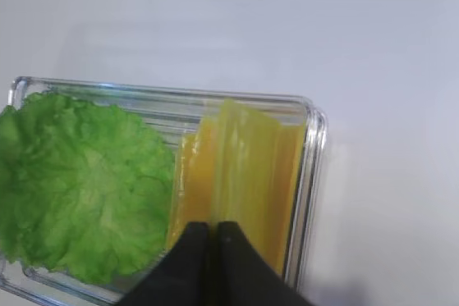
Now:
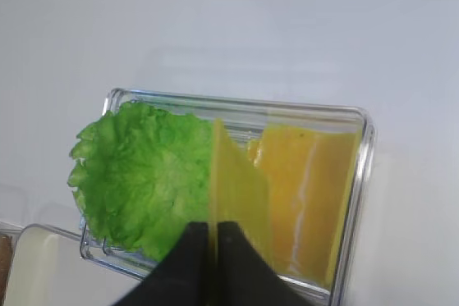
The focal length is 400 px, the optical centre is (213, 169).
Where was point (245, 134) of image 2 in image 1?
[179, 127]
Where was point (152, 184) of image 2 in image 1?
[76, 191]
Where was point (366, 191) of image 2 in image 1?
[319, 187]
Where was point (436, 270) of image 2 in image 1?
[402, 279]
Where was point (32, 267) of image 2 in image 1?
out of view
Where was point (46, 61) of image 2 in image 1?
out of view
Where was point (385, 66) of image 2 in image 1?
[339, 40]
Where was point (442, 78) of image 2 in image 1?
[404, 51]
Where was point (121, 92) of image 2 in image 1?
[26, 82]
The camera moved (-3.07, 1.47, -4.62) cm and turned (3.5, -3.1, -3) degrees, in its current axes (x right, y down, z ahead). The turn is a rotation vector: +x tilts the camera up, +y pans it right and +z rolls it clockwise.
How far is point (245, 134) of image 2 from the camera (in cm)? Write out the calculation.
In image 1: (179, 127)
Lens distortion: small
Corrected for the turn = (179, 127) rotated by (-3.5, 3.1, 3) degrees = (202, 151)
Parallax in x = 202 - 245 = -43 px
Pixels from centre = 202 - 213 = -11 px
Depth = (focal length * move right - pixels from centre * move ahead) / parallax = (400 * (-3.07) - (-11) * (-4.62)) / (-43) = (-1228 - 50.82) / (-43) = -1278.82 / (-43) = 29.7 cm
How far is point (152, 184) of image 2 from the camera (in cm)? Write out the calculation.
In image 1: (76, 191)
Lens distortion: small
Corrected for the turn = (76, 191) rotated by (-3.5, 3.1, 3) degrees = (98, 208)
Parallax in x = 98 - 152 = -54 px
Pixels from centre = 98 - 213 = -115 px
Depth = (focal length * move right - pixels from centre * move ahead) / parallax = (400 * (-3.07) - (-115) * (-4.62)) / (-54) = (-1228 - 531.3) / (-54) = -1759.3 / (-54) = 32.6 cm
